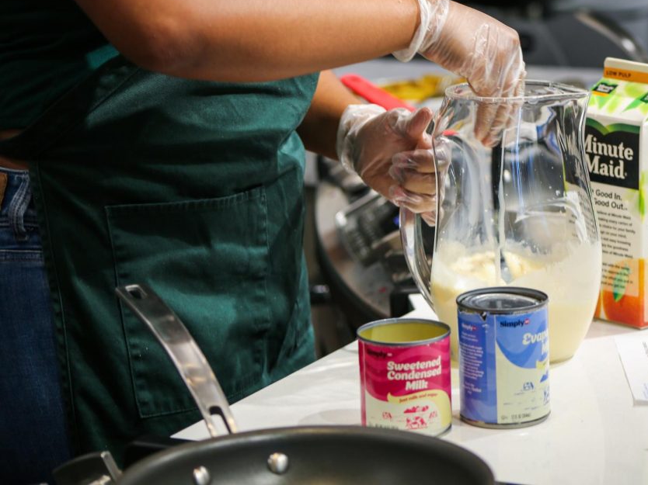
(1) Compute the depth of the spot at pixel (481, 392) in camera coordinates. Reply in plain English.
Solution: Close to 1.29m.
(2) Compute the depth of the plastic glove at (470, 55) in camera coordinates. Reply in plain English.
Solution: Close to 1.44m.
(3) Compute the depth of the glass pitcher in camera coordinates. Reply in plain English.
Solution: Close to 1.42m.
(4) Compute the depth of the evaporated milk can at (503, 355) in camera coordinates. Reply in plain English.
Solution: Close to 1.27m.
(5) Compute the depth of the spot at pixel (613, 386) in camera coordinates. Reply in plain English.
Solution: Close to 1.38m.
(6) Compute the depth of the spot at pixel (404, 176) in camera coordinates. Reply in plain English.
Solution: Close to 1.56m.
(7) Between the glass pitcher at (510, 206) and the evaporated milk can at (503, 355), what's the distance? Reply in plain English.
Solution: Around 0.19m, point to point.
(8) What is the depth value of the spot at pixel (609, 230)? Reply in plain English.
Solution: It's 1.48m away.
